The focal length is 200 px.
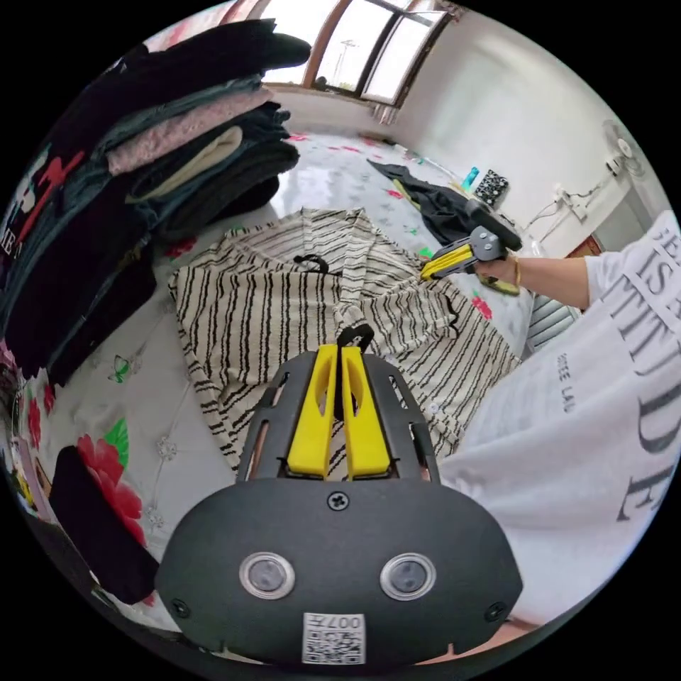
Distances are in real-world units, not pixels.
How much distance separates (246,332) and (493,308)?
0.570 meters

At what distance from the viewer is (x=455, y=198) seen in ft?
1.952

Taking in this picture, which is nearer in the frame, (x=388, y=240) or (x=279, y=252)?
(x=279, y=252)

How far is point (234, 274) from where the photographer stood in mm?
268

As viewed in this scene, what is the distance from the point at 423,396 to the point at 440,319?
139 mm

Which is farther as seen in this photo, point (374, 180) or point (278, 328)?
point (374, 180)

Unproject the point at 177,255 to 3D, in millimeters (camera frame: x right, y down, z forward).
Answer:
(-314, -173, 281)

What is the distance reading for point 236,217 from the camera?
35.3cm

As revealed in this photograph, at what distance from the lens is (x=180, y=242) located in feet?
0.960

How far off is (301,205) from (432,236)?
0.376 m

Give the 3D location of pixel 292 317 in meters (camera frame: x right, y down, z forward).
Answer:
(-0.068, -0.039, 0.270)

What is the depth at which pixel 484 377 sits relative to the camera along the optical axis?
12.83 inches

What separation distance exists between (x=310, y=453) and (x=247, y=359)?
0.199 meters

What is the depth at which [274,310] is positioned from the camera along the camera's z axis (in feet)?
0.866

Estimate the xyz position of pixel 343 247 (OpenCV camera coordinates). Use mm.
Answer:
(3, -195, 368)

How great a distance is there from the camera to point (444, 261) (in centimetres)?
32.5

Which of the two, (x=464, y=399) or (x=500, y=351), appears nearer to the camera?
(x=464, y=399)

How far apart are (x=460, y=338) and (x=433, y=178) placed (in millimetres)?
1250

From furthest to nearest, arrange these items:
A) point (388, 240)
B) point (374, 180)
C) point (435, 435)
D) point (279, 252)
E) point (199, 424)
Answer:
point (374, 180) > point (388, 240) > point (279, 252) > point (435, 435) > point (199, 424)

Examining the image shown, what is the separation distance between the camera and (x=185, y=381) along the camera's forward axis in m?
0.210

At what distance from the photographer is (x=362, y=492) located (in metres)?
0.048

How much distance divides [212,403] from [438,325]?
13.88 inches

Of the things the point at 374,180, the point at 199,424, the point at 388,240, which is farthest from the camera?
the point at 374,180
